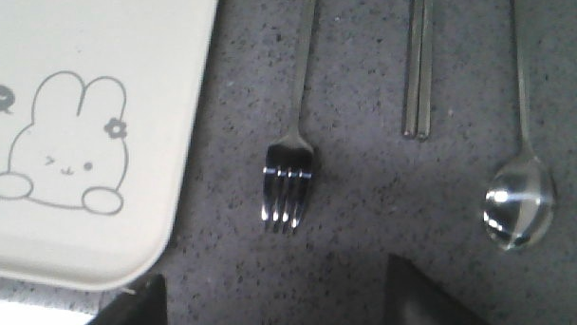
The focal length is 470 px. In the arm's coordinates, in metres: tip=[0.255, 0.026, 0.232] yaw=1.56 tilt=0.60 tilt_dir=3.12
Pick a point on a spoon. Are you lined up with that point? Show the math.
Spoon: at (519, 202)
Going straight down, the gripper lands at: (280, 299)
Error right in the image ≈ 0.125 m
Error up in the image ≈ 0.045 m
Image right, in the arm's axes = (cos(yaw), sin(yaw)) = (cos(1.56), sin(1.56)) = (0.011, 1.000)
Image up, in the arm's axes = (-sin(yaw), cos(yaw)) = (-1.000, 0.011)
Move = error right × image right + error up × image up = 0.125 × (0.011, 1.000) + 0.045 × (-1.000, 0.011) = (-0.044, 0.125) m
Target = tip + move = (0.255, 0.026) + (-0.044, 0.125) = (0.211, 0.151) m
Length of the move = √((-0.044)² + 0.125²) = 0.133 m
Lined up (within 0.02 m)? 0.133 ≥ 0.02, so no
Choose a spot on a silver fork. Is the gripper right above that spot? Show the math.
Silver fork: at (289, 179)
Going straight down, the gripper lands at: (280, 299)
Error right in the image ≈ 0.006 m
Error up in the image ≈ 0.058 m
Image right, in the arm's axes = (cos(yaw), sin(yaw)) = (cos(1.56), sin(1.56)) = (0.011, 1.000)
Image up, in the arm's axes = (-sin(yaw), cos(yaw)) = (-1.000, 0.011)
Move = error right × image right + error up × image up = 0.006 × (0.011, 1.000) + 0.058 × (-1.000, 0.011) = (-0.058, 0.007) m
Target = tip + move = (0.255, 0.026) + (-0.058, 0.007) = (0.197, 0.033) m
Length of the move = √((-0.058)² + 0.007²) = 0.058 m
Lined up (within 0.02 m)? 0.058 ≥ 0.02, so no
